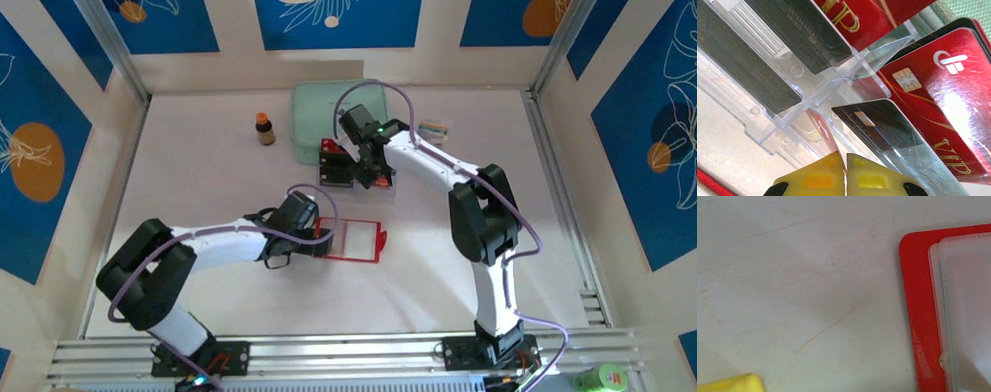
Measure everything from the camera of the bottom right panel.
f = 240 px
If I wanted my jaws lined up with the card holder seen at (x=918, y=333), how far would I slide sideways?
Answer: 1.8 centimetres to the right
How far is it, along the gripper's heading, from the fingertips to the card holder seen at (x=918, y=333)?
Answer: Approximately 1.4 centimetres
